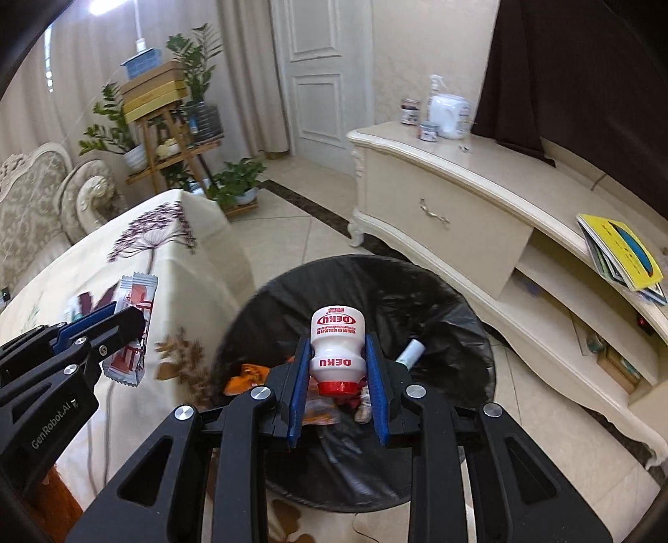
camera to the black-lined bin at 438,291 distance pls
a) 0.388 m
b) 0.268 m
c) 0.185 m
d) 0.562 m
b) 0.268 m
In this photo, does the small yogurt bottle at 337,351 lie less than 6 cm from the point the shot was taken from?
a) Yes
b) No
b) No
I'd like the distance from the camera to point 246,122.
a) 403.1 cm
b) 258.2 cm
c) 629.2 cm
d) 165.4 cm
d) 165.4 cm
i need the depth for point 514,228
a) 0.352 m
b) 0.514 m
b) 0.514 m
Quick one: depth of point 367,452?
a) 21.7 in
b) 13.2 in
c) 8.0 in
c) 8.0 in
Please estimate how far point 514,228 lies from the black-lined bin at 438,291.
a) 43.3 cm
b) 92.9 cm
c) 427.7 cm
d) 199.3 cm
a) 43.3 cm
